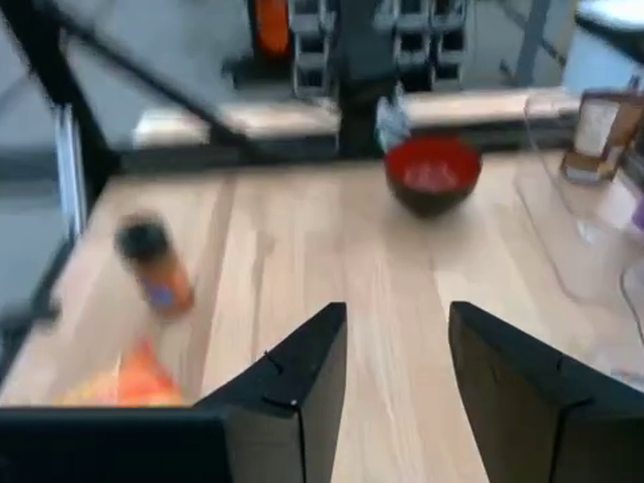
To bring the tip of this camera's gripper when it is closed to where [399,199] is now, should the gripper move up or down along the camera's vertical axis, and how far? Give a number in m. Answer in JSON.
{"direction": "up", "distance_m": 0.069}

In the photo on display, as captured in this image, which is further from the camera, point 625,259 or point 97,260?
point 97,260

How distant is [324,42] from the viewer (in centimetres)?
206.8

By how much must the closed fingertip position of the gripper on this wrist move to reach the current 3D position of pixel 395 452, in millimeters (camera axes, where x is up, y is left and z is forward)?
(-150, -40, 233)

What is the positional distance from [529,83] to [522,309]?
7.855 ft

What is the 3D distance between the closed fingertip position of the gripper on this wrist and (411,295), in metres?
0.35

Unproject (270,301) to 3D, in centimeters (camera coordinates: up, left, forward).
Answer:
(-6.3, 5.3, 46.1)

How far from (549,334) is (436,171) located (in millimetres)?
237

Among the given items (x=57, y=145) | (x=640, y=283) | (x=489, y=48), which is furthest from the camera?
(x=489, y=48)

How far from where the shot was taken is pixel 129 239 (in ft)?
1.27

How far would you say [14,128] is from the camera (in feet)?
8.10

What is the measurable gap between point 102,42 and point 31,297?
0.965ft

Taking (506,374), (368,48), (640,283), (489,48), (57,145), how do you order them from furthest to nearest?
(489,48) → (57,145) → (368,48) → (640,283) → (506,374)

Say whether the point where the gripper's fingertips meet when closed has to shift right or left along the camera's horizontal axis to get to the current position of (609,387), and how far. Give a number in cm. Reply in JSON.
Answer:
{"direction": "right", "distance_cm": 2.3}

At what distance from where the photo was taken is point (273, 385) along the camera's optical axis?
0.06m

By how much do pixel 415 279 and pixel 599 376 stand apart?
1.329 ft

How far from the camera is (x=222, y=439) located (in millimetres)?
36

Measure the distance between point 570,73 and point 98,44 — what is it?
202.9 cm

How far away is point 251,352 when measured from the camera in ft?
1.37

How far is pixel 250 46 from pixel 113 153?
2.53m

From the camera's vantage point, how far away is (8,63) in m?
3.21

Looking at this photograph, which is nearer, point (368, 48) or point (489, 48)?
point (368, 48)

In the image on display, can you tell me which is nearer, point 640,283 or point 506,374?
point 506,374

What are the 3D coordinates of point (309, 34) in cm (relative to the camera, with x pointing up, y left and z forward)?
(97.2, 5.6, 204.2)

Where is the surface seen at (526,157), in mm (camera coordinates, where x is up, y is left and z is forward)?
(121, -295, 604)

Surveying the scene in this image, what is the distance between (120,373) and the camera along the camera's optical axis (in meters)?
0.36

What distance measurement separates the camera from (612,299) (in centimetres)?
42.1
